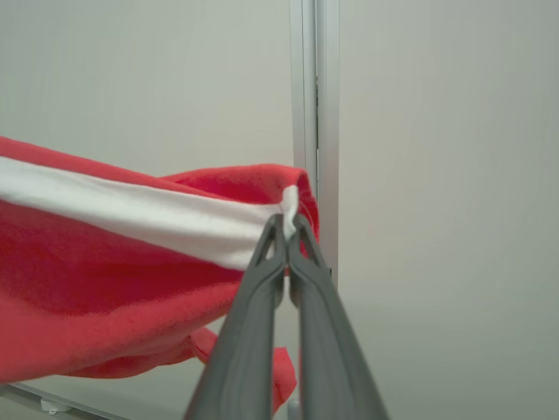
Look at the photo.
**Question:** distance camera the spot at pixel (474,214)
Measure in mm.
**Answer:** approximately 376 mm

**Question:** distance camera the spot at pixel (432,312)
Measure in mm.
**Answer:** approximately 430 mm

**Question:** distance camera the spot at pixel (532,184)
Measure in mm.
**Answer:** approximately 345 mm

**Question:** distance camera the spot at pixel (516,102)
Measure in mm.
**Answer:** approximately 330 mm

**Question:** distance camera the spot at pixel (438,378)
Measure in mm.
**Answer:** approximately 454 mm

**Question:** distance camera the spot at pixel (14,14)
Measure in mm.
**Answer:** approximately 532 mm

